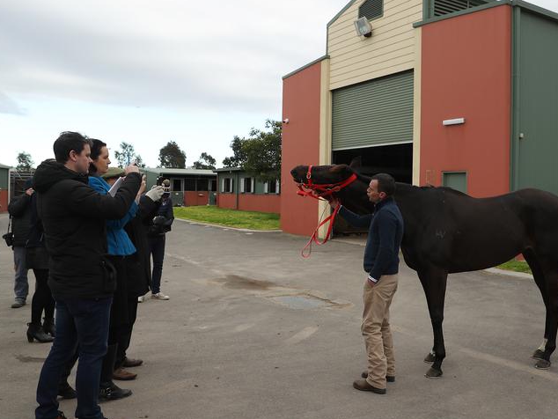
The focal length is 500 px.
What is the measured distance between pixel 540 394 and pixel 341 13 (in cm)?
1480

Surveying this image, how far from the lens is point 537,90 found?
1226 centimetres

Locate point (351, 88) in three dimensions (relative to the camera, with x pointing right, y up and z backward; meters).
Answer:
(2.42, 4.04, -16.52)

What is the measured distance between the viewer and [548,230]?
5.08 m

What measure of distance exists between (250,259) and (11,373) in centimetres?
832

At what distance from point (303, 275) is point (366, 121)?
24.4ft

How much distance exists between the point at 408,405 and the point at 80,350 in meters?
2.42

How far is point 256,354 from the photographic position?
4996mm

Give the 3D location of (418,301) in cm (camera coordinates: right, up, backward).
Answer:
(215, -142, -765)

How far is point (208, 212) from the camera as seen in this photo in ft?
109

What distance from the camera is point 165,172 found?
42.3 meters

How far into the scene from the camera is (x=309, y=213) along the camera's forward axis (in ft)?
60.3

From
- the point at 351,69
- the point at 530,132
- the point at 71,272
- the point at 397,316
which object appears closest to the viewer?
the point at 71,272

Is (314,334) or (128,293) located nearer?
(128,293)

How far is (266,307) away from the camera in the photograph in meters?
7.15

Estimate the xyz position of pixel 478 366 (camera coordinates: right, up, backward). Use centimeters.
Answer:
(188, -148, -468)

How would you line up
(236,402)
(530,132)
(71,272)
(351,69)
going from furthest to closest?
(351,69) → (530,132) → (236,402) → (71,272)

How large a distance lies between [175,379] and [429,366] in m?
2.35

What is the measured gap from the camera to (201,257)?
13.0 metres

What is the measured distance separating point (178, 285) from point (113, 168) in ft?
15.6

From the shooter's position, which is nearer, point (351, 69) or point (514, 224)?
point (514, 224)

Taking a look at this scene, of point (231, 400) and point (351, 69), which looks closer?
point (231, 400)

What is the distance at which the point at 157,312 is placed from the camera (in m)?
6.79
